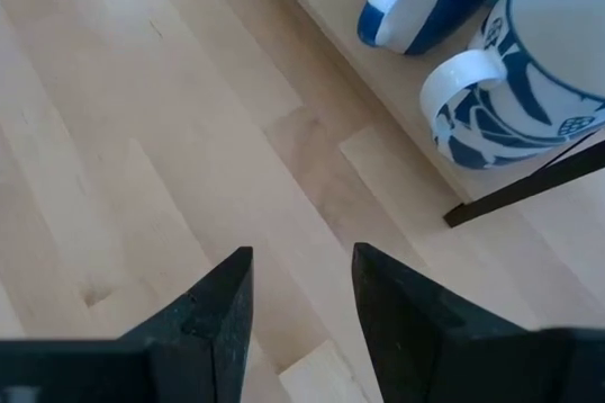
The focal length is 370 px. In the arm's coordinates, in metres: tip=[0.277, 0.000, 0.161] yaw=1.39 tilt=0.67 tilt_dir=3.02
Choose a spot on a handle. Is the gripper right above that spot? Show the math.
Handle: at (475, 66)
Going straight down, the gripper lands at: (292, 297)
Gap right in the image ~ 0.086 m
Gap up in the image ~ 0.099 m
Image right, in the arm's axes = (cos(yaw), sin(yaw)) = (cos(1.39), sin(1.39)) = (0.180, 0.984)
Image up, in the arm's axes = (-sin(yaw), cos(yaw)) = (-0.984, 0.180)
Move = gap right * image right + gap up * image up = 0.086 * (0.180, 0.984) + 0.099 * (-0.984, 0.180) = (-0.082, 0.102) m
New position = tip + move = (0.277, 0.000) + (-0.082, 0.102) = (0.195, 0.102) m
Distance to move = sqrt((-0.082)**2 + 0.102**2) = 0.131 m
Lined up (within 0.02 m)? 0.131 >= 0.02, so no
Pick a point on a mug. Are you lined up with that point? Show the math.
Mug: at (530, 91)
Going straight down, the gripper lands at: (292, 297)
Gap right in the image ~ 0.109 m
Gap up in the image ~ 0.085 m
Image right, in the arm's axes = (cos(yaw), sin(yaw)) = (cos(1.39), sin(1.39)) = (0.180, 0.984)
Image up, in the arm's axes = (-sin(yaw), cos(yaw)) = (-0.984, 0.180)
Move = gap right * image right + gap up * image up = 0.109 * (0.180, 0.984) + 0.085 * (-0.984, 0.180) = (-0.064, 0.123) m
New position = tip + move = (0.277, 0.000) + (-0.064, 0.123) = (0.213, 0.123) m
Distance to move = sqrt((-0.064)**2 + 0.123**2) = 0.139 m
Lined up (within 0.02 m)? 0.139 >= 0.02, so no
